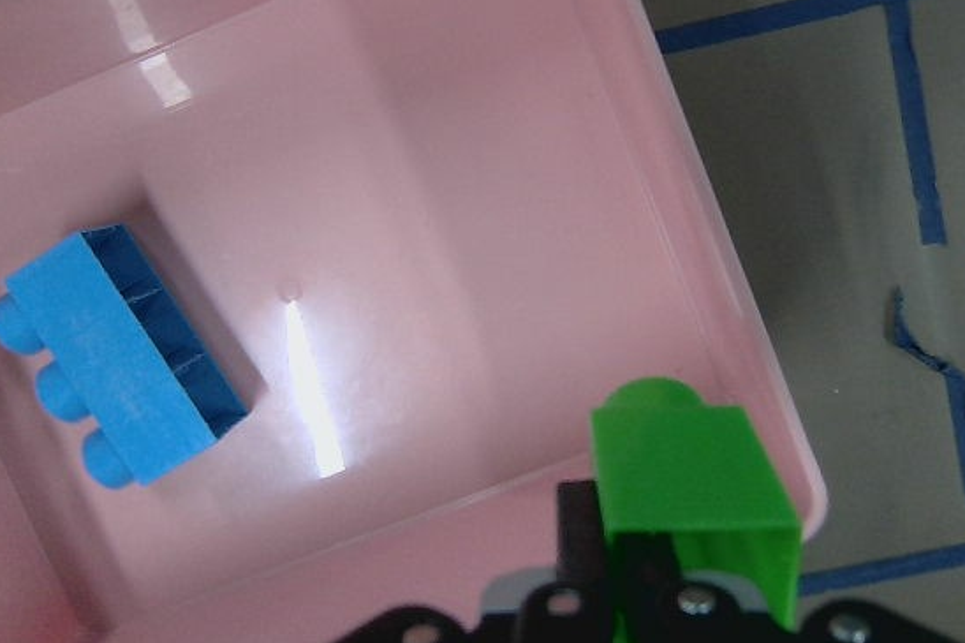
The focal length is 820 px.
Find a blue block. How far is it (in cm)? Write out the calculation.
Position in the image: (132, 367)
Edge pixels: (43, 256), (180, 463)
Span in the image = sqrt((180 - 43)^2 + (463 - 256)^2) = 248 px
Physical span: about 9.3 cm
Distance = focal length * physical span / span in the image = 820 * 9.3 / 248 = 30.8 cm
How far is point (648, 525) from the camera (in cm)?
13.6
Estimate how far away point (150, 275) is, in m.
0.336
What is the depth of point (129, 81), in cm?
33.0
